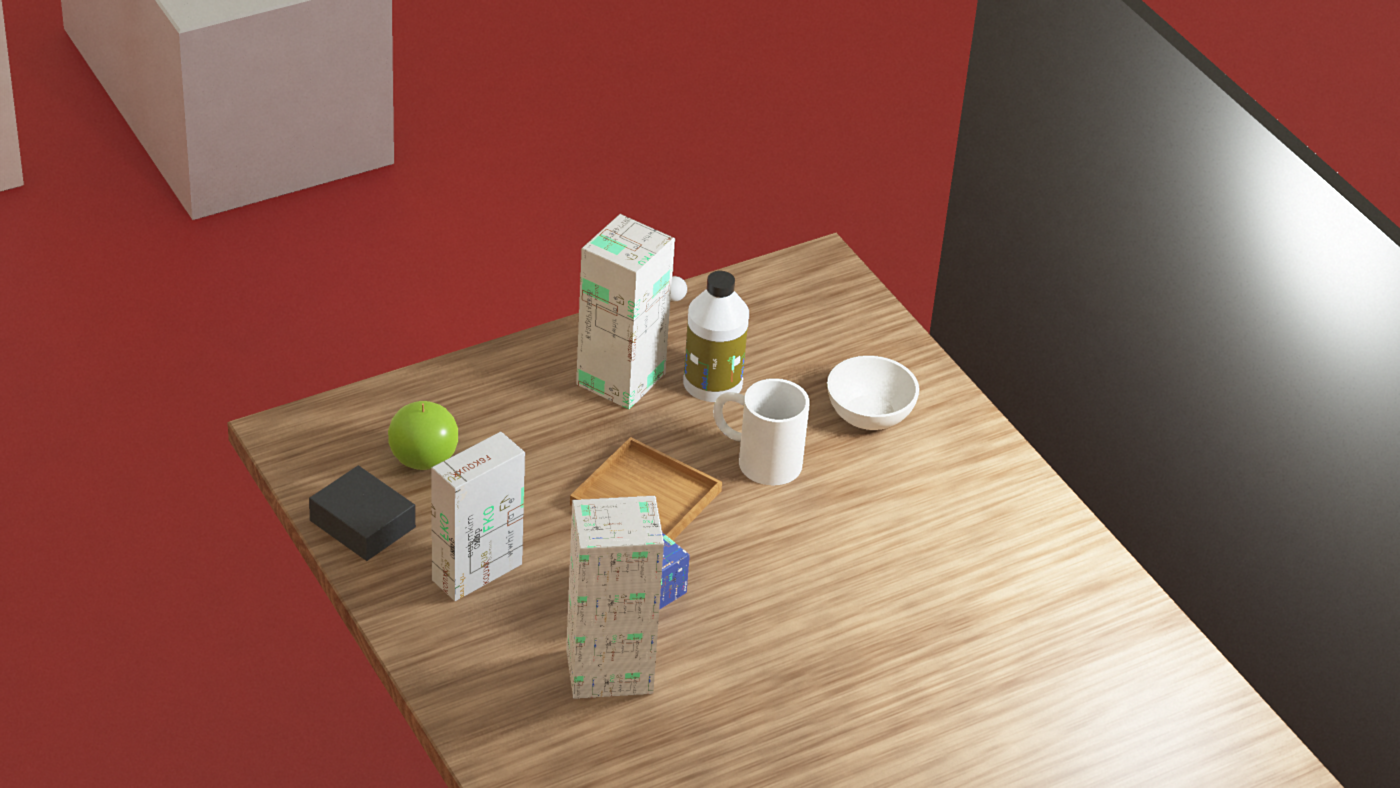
distance the bowl @ (x=872, y=391) and the box @ (x=624, y=310) Answer: About 31 cm
what is distance of the box @ (x=624, y=310) to the camera Answer: About 309 cm
From where the camera stands, is point (x=613, y=602) or the bowl @ (x=872, y=391) closer? Answer: Point (x=613, y=602)
How far is the mug @ (x=769, y=430) from me, looking through this camera? Answer: About 305 cm
Tell me: point (x=692, y=386) or point (x=1263, y=31), which is nearer the camera? Answer: Point (x=692, y=386)
